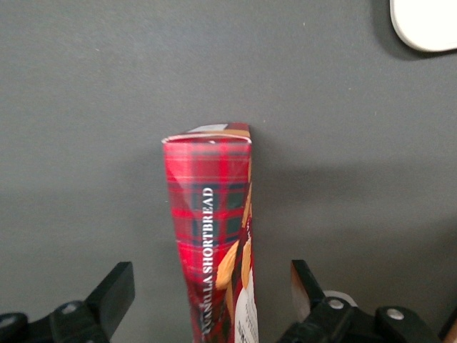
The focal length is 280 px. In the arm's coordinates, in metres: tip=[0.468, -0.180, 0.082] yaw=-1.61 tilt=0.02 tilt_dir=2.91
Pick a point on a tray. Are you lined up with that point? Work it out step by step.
Tray: at (426, 24)
Where the gripper would land: (209, 263)
Error right in the picture ≈ 0.157 m
Error up in the picture ≈ 0.150 m
Picture right, in the arm's axes = (cos(yaw), sin(yaw)) = (cos(-1.61), sin(-1.61)) = (-0.039, -0.999)
Picture up, in the arm's axes = (-sin(yaw), cos(yaw)) = (0.999, -0.039)
Move = error right * picture right + error up * picture up = 0.157 * (-0.039, -0.999) + 0.150 * (0.999, -0.039) = (0.144, -0.163) m
Target = tip + move = (0.468, -0.180) + (0.144, -0.163) = (0.612, -0.343) m
Length of the move = sqrt(0.144^2 + (-0.163)^2) = 0.217 m
Lined up (within 0.02 m)? 0.217 >= 0.02, so no
